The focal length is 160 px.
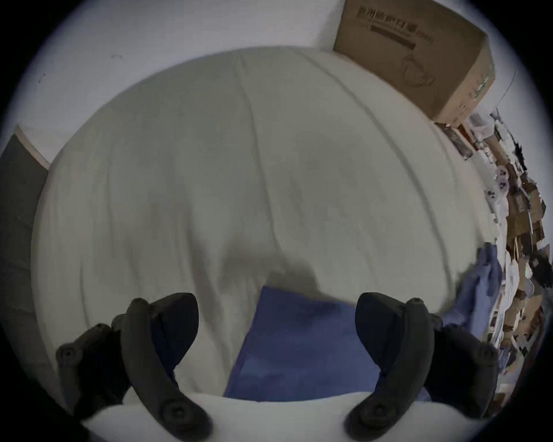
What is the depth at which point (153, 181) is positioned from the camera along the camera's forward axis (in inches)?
5.85

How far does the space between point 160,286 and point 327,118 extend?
0.287 meters

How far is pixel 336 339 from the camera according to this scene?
0.351ft

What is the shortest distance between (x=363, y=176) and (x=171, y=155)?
0.228 metres

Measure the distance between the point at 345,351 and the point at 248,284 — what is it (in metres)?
0.102

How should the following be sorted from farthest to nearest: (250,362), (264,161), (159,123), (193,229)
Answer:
(159,123) > (264,161) > (193,229) > (250,362)

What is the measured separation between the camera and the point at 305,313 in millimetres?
115

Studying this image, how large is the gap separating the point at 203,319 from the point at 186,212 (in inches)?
3.79

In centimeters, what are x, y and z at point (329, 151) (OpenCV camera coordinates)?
(6.2, -8.3, 17.5)

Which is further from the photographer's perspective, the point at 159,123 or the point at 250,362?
the point at 159,123

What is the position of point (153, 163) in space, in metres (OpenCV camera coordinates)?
(-0.153, -0.072, 0.157)

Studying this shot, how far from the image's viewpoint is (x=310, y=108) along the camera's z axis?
0.207 meters

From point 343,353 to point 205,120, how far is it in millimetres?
308

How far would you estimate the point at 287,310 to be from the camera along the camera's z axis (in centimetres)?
11.5

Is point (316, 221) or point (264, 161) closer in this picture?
point (316, 221)

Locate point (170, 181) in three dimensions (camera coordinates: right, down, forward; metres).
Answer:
(-0.115, -0.044, 0.150)

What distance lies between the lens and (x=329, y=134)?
187 mm

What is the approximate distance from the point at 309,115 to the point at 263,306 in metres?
0.239

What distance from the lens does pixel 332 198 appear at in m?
0.152

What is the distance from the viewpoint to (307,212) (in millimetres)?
145

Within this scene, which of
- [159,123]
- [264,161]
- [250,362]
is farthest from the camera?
[159,123]

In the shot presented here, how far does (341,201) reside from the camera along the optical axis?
15.2cm

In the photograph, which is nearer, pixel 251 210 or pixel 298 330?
pixel 298 330
